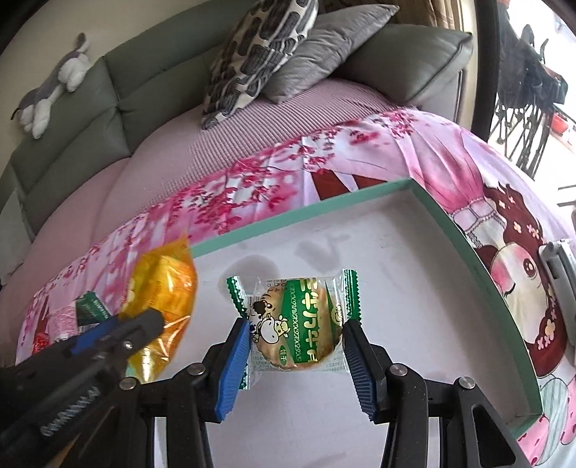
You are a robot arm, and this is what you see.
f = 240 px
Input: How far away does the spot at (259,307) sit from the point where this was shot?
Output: approx. 4.7 in
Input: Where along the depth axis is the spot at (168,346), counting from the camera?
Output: approx. 5.4 in
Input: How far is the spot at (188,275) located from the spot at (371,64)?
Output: approx. 22.0 in
